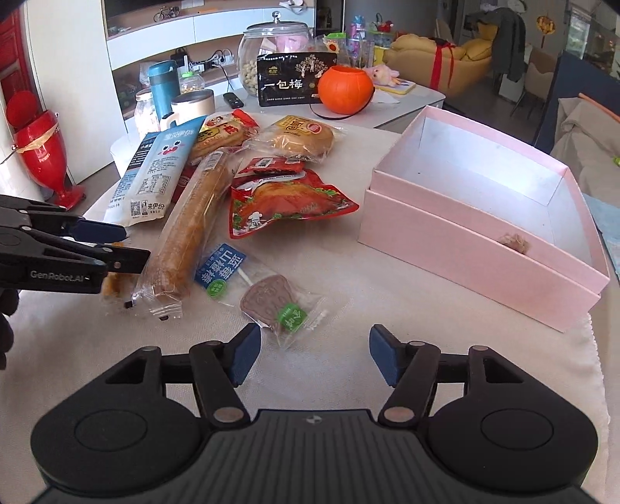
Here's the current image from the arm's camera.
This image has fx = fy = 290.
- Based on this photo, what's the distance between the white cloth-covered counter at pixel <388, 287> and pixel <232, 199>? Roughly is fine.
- It's about 14 cm.
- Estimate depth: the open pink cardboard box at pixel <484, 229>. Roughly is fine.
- Looks like 16 cm.
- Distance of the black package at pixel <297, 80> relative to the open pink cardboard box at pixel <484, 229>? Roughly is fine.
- Around 77 cm, point to point.
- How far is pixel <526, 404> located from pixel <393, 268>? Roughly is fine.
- About 16 cm, straight-line.
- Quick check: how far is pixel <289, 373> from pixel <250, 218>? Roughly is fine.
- Around 11 cm.
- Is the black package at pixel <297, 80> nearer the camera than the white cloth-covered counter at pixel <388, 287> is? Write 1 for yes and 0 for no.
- 0
